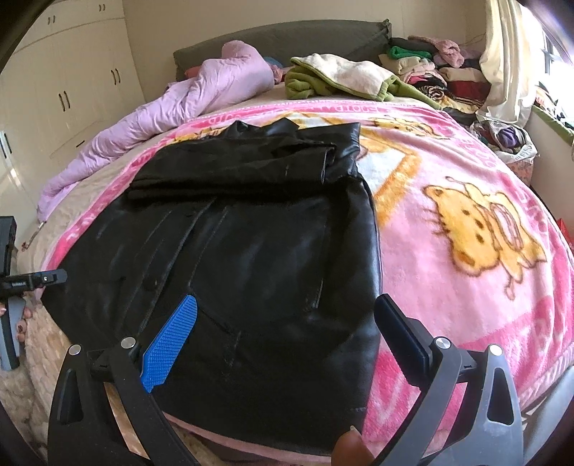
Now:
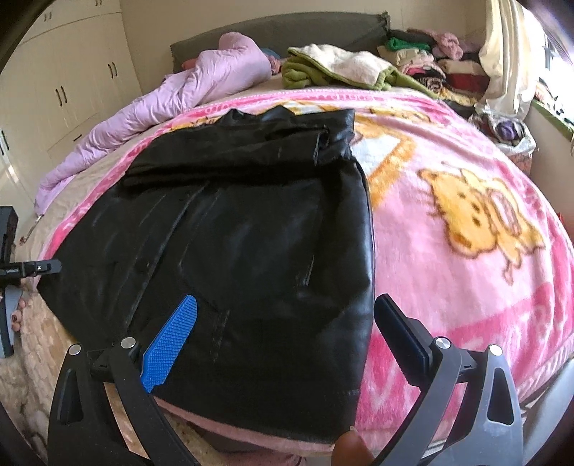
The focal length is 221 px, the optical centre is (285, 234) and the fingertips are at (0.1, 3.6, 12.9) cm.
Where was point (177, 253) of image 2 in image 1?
[185, 272]
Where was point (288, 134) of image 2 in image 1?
[295, 151]
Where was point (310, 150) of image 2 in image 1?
[317, 168]
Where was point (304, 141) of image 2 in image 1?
[311, 159]
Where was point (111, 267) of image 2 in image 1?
[118, 282]
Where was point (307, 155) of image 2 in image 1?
[314, 174]
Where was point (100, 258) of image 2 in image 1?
[107, 273]
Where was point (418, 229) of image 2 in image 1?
[423, 249]
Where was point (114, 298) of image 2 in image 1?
[122, 314]
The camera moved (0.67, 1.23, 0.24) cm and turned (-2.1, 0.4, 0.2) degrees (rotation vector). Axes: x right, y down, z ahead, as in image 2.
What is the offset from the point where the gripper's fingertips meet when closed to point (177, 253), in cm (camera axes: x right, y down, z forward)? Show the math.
Match in image 1: (185, 272)
Lens distortion: too large to triangulate
Depth ≈ 20.4 cm
Right of the camera ≈ -10.9 cm
Down from the camera ≈ 1.9 cm
From the fingertips = (right, down, depth) − fingertips = (-10.9, 1.9, 20.4) − (0.1, 3.6, 12.9) = (-11.0, -1.7, 7.5) cm
Between the fingers? no
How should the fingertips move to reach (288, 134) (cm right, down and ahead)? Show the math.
Match in image 1: (295, 151)
Lens distortion: small
Corrected for the turn = (295, 151) rotated by (2.1, -0.4, -0.2) degrees = (293, 142)
Shift in y = 142 − 134 = 8 px, too small to triangulate
Depth ≈ 30.2 cm
Right of the camera ≈ 0.5 cm
Down from the camera ≈ -14.9 cm
From the fingertips = (right, down, depth) − fingertips = (0.5, -14.9, 30.2) − (0.1, 3.6, 12.9) = (0.4, -18.5, 17.3) cm
Between the fingers? no
